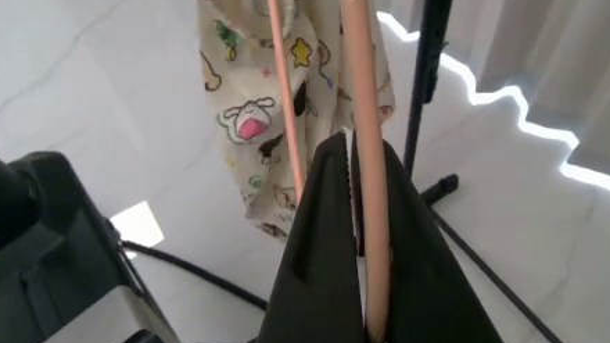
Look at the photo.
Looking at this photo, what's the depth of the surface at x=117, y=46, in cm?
160.9 cm
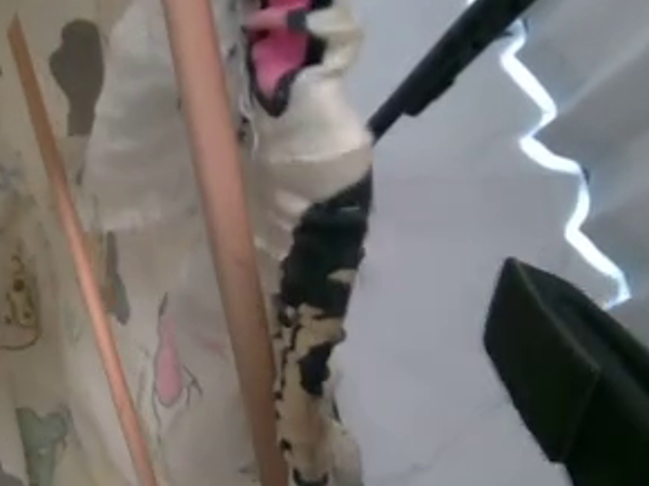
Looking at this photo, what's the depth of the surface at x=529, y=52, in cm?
130.0 cm
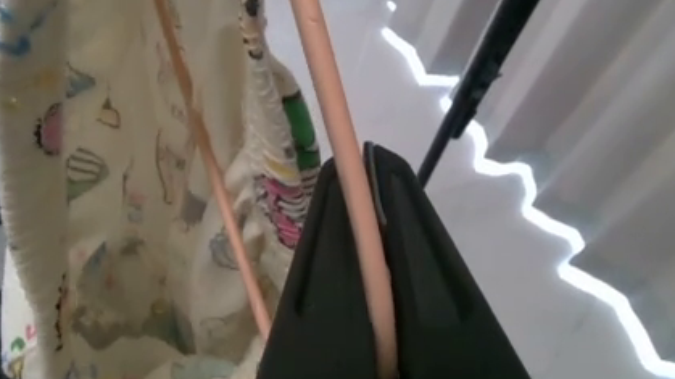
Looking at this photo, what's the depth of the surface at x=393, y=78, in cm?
162.4 cm
